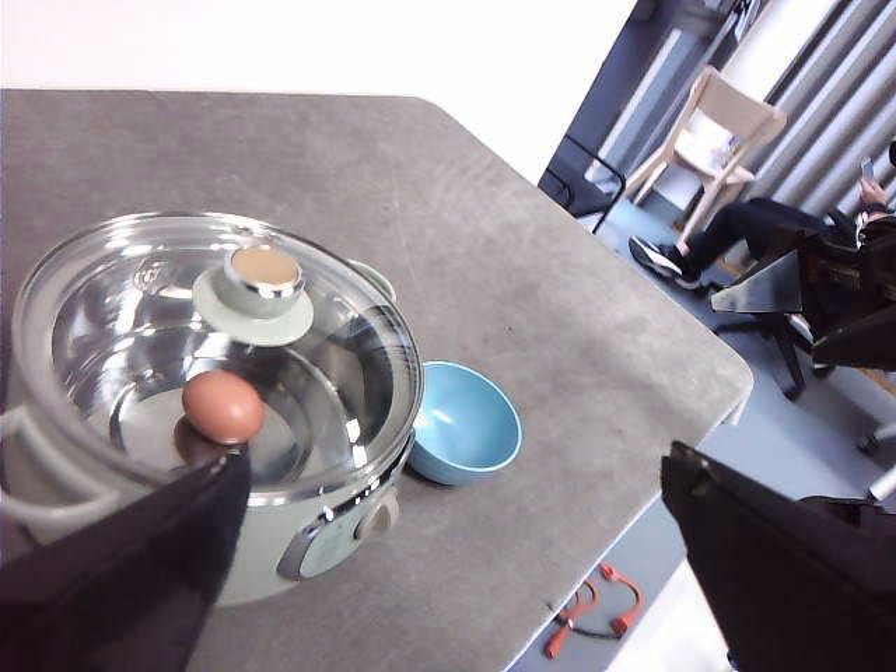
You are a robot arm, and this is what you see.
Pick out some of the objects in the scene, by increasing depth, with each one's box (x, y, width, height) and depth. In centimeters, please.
1. black office chair: [711, 223, 185, 177]; 38.6 cm
2. white electric cooking pot: [0, 214, 421, 391]; 40.8 cm
3. brown egg: [182, 370, 81, 75]; 41.6 cm
4. blue bowl: [409, 361, 113, 123]; 58.7 cm

